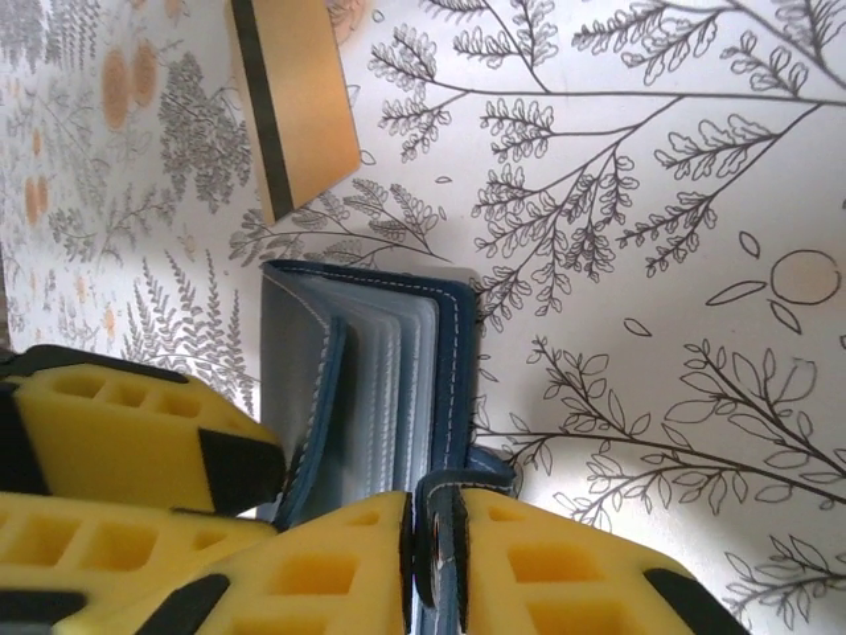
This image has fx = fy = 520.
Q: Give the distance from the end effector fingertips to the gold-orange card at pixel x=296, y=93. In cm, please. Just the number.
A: 13.5
